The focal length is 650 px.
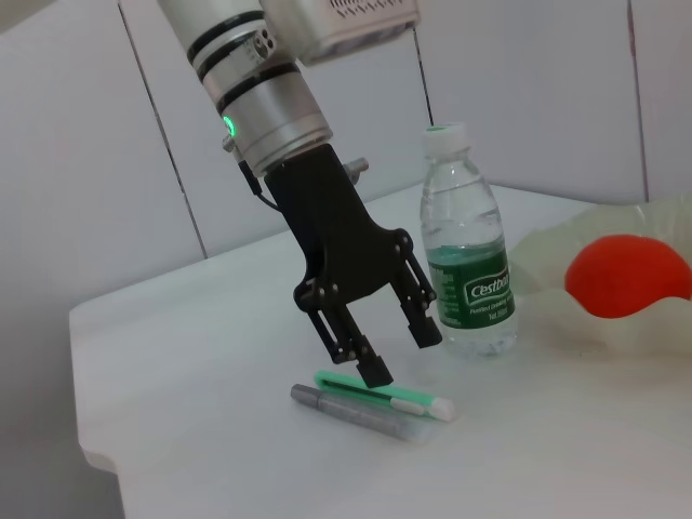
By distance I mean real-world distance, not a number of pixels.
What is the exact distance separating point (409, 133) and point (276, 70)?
0.680 metres

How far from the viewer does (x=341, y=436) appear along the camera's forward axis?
1.479 feet

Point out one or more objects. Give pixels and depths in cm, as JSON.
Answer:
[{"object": "bottle", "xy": [467, 261], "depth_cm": 47.2}, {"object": "orange", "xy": [627, 276], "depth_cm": 46.7}, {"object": "slim green stick", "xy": [383, 397], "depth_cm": 46.8}]

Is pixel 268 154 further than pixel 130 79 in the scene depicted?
No

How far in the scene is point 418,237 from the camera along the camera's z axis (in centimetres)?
81.5

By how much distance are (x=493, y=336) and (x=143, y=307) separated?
0.485 meters

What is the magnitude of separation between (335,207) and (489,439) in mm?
173

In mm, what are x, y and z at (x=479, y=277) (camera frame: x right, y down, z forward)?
(91, 12, 474)

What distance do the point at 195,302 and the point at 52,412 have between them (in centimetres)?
31.2

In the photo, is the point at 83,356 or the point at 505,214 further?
the point at 505,214

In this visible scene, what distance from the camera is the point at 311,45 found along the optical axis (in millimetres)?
347

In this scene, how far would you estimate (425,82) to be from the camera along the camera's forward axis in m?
1.030

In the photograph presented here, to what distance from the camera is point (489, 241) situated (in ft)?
1.548

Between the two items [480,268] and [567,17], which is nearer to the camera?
[480,268]

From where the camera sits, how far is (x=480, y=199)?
18.53 inches

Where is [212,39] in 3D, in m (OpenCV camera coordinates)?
(-0.081, -0.127, 0.378)

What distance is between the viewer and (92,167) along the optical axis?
34.38 inches

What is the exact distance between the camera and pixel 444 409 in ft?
1.417
